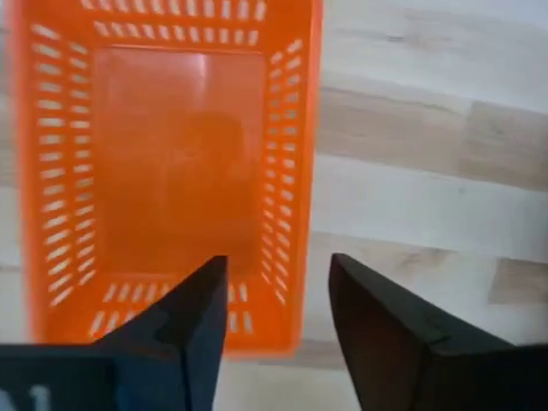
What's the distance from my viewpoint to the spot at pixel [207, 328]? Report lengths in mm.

68 millimeters.

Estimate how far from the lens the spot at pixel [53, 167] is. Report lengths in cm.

14.1 centimeters.

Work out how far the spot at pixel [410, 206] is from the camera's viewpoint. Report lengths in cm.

21.8 centimeters.

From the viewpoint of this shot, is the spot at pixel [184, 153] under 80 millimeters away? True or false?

False.

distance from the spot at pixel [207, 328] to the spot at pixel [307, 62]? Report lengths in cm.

9.8 centimeters.

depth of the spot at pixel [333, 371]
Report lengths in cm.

23.0 centimeters.

